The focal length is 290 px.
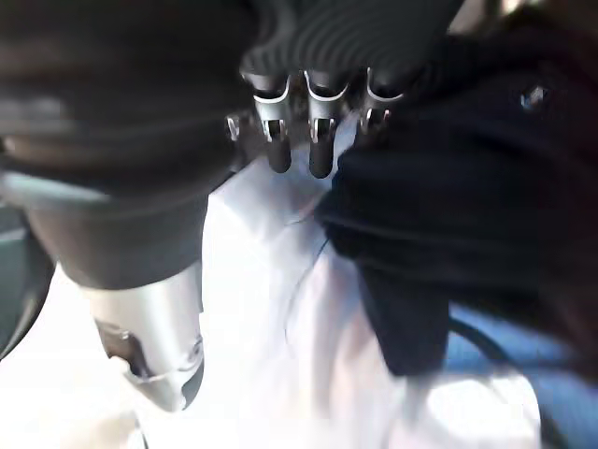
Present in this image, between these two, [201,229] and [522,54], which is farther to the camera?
[522,54]

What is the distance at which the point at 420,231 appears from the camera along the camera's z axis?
138mm

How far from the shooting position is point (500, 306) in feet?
0.423

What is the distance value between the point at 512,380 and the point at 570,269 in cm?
5.2

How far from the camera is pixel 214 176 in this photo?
6.3cm

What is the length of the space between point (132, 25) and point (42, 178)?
0.029 meters

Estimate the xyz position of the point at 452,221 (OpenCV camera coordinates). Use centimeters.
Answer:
(7.7, -0.8, 13.6)

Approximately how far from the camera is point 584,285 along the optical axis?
0.401 ft

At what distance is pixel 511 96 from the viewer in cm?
14.0

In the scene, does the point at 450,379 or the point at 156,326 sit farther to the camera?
the point at 450,379

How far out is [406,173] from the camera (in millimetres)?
147

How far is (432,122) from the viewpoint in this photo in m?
0.148

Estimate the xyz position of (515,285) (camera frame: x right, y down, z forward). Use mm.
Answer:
(99, 20, 128)

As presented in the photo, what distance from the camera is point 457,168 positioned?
0.142 meters

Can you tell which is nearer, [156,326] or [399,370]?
[156,326]

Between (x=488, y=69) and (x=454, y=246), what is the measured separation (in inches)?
3.56

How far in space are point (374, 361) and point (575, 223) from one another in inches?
4.14

